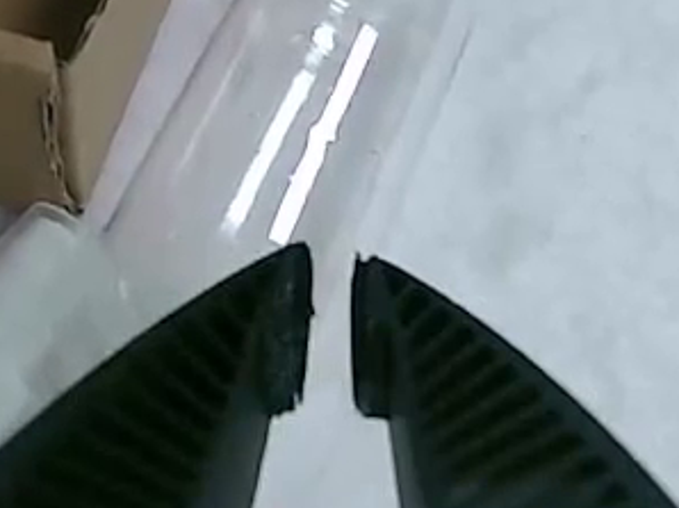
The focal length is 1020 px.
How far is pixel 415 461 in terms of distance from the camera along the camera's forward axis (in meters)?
0.101

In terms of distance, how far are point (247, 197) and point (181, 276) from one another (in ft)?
0.061

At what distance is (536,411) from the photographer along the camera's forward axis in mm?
105

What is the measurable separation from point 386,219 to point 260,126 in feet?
0.095

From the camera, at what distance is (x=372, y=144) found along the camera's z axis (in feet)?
0.641

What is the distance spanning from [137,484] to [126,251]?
0.089 metres

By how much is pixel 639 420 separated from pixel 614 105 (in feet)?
0.212

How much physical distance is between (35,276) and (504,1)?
112 millimetres

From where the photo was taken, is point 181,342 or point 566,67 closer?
point 181,342

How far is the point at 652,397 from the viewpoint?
18.6cm

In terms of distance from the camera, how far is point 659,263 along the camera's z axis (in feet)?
0.644

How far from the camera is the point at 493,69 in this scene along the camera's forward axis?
0.207 m

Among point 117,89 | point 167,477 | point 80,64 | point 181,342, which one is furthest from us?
point 117,89

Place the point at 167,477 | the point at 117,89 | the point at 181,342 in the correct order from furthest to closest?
the point at 117,89
the point at 181,342
the point at 167,477

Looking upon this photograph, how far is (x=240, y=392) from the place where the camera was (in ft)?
0.368

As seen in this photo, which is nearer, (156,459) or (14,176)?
(156,459)

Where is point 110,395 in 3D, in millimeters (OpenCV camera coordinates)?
(-23, 14, 107)

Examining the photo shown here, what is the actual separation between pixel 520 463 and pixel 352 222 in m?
0.096

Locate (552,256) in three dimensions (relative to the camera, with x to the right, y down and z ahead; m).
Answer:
(0.040, 0.000, 0.193)

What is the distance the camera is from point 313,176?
0.623ft

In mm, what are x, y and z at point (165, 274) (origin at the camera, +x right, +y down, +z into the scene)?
(-30, 3, 179)

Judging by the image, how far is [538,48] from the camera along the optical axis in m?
0.210

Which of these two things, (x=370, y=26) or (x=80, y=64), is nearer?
(x=80, y=64)
